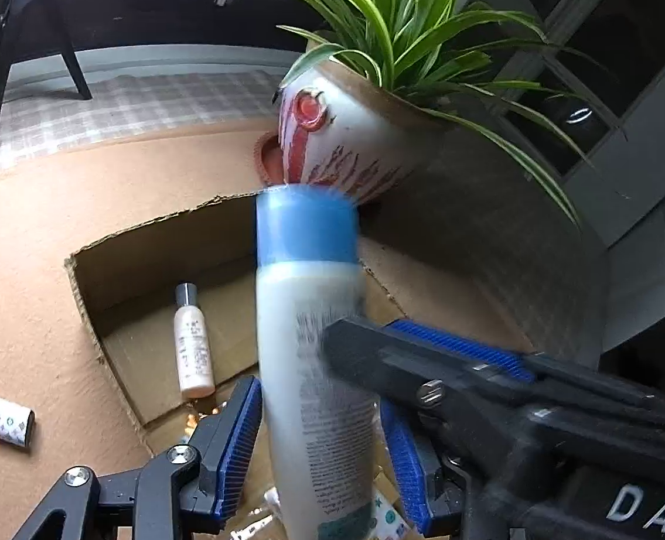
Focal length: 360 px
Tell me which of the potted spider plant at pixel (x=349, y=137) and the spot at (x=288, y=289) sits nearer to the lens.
the spot at (x=288, y=289)
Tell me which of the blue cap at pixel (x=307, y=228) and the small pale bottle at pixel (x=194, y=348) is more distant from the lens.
the small pale bottle
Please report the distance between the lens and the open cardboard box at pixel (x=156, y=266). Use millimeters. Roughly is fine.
213 mm
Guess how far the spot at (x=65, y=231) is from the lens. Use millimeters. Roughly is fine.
222 mm
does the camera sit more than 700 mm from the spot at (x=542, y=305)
no
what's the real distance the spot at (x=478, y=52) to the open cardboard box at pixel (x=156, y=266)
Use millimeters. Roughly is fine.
268 mm
